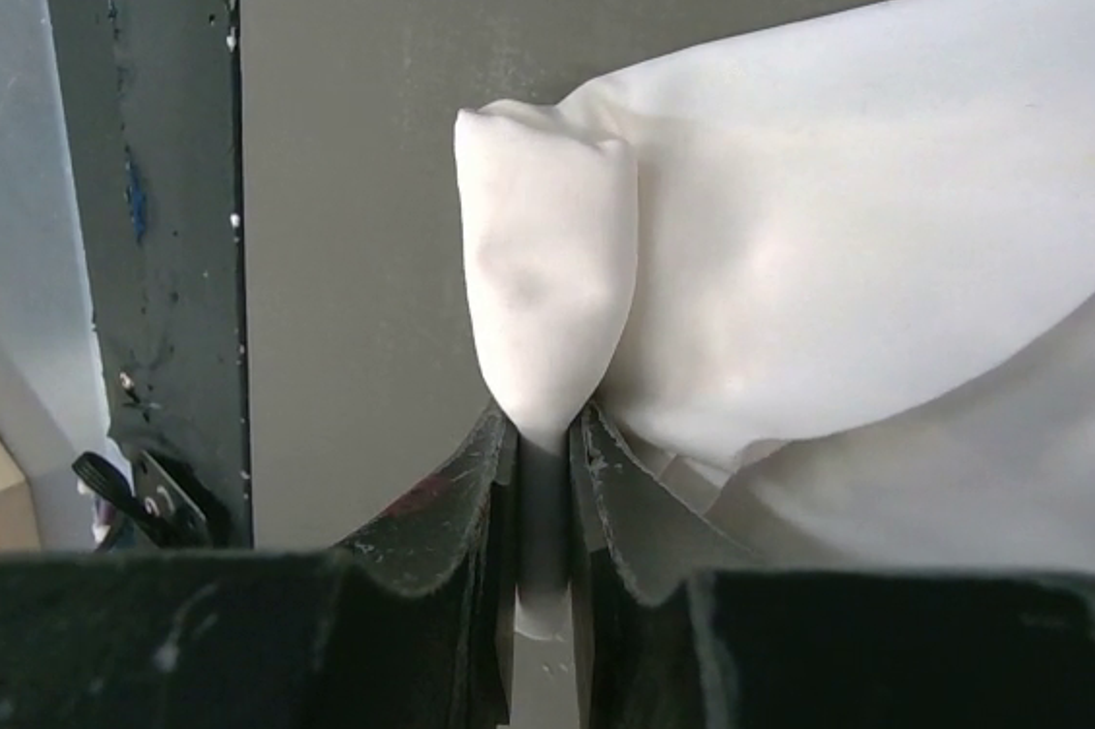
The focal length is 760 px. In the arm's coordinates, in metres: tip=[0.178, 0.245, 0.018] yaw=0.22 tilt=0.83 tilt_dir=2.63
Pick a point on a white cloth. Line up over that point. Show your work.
White cloth: pixel (772, 237)
Spot straight below the gripper: (581, 391)
Gap right in the image ≈ 0.041 m
Gap up in the image ≈ 0.041 m
Image right, in the arm's axes = (cos(yaw), sin(yaw)) = (cos(0.22), sin(0.22)) = (0.976, 0.218)
Image up, in the arm's axes = (-sin(yaw), cos(yaw)) = (-0.218, 0.976)
Move = gap right × image right + gap up × image up = 0.041 × (0.976, 0.218) + 0.041 × (-0.218, 0.976) = (0.031, 0.049) m
Target = tip + move = (0.178, 0.245) + (0.031, 0.049) = (0.209, 0.294) m
Length of the move = √(0.031² + 0.049²) = 0.058 m
Lined up before moving (within 0.02 m)? 0.058 ≥ 0.02, so no
